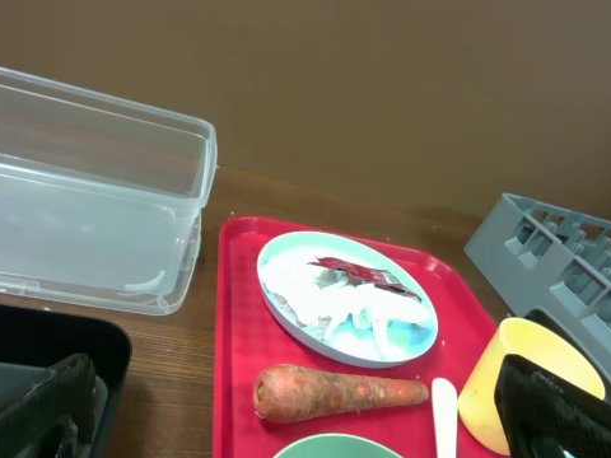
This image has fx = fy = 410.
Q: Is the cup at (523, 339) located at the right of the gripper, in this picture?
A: Yes
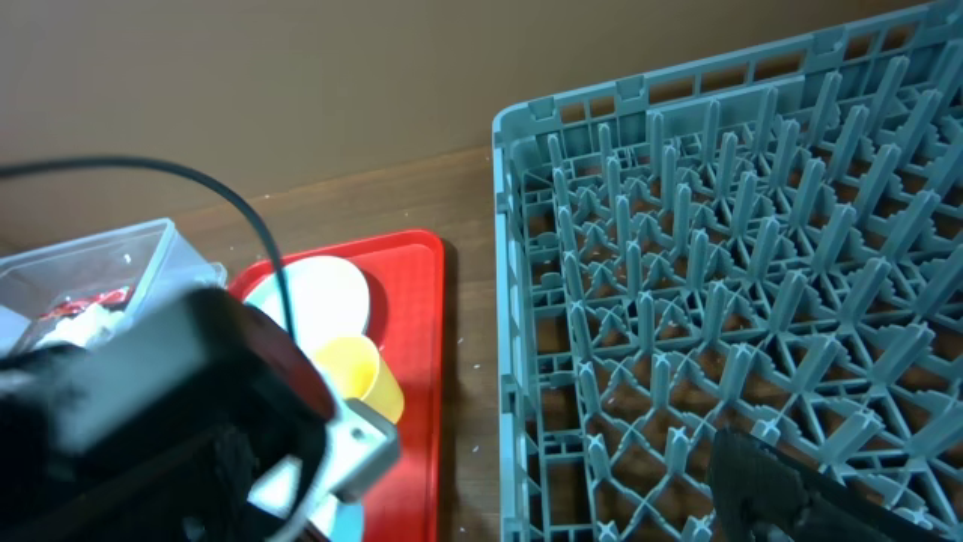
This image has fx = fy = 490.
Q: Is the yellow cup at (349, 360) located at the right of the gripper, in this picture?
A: No
